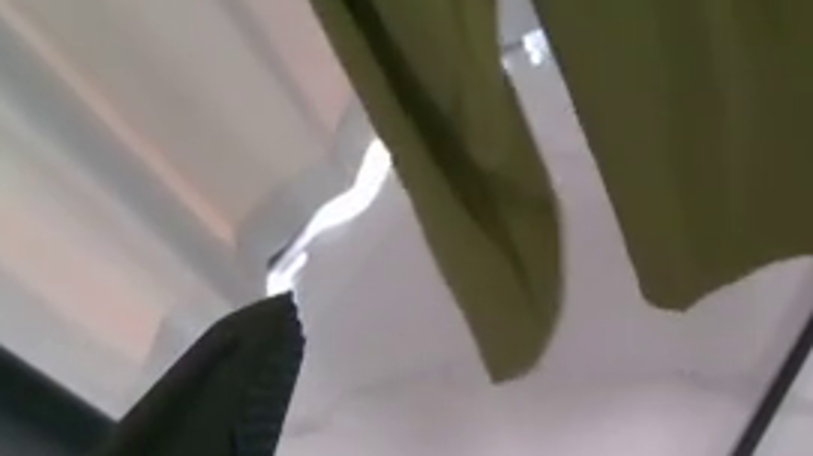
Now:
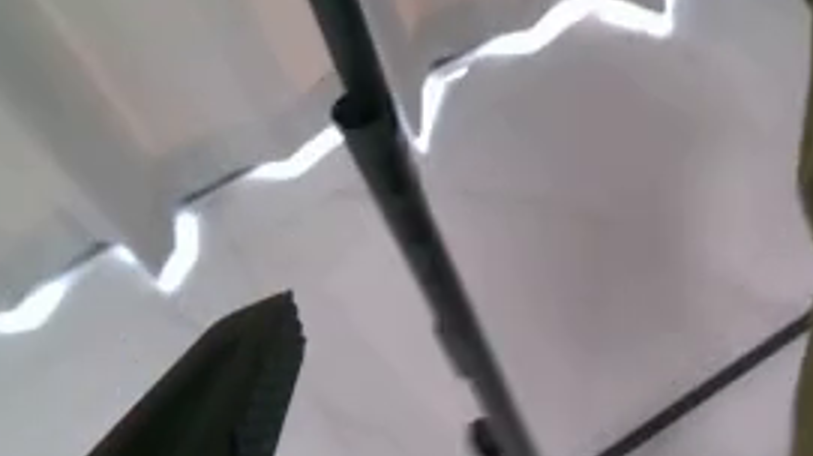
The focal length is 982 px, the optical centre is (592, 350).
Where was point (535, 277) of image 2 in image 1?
[479, 455]
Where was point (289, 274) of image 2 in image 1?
out of view
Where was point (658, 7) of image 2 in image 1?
hidden
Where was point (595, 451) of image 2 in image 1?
out of view
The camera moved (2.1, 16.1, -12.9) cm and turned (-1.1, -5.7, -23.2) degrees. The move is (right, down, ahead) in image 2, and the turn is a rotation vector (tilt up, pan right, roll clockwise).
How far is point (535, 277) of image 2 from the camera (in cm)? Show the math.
Match in image 1: (479, 455)
Lens distortion: small
Corrected for the turn = (479, 455) rotated by (1.1, 5.7, 23.2) degrees = (547, 403)
Parallax in y = 403 - 277 = 126 px
Pixels from centre = 403 - 350 = 53 px
Depth = (focal length * move down - pixels from centre * move ahead) / parallax = (982 * 16.1 - 53 * (-12.9)) / 126 = (15810.2 - (-683.7)) / 126 = 16493.9 / 126 = 130.9 cm
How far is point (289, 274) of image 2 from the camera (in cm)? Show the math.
Match in image 1: out of view, so can't triangulate
Depth by eye ≈ 133.7 cm
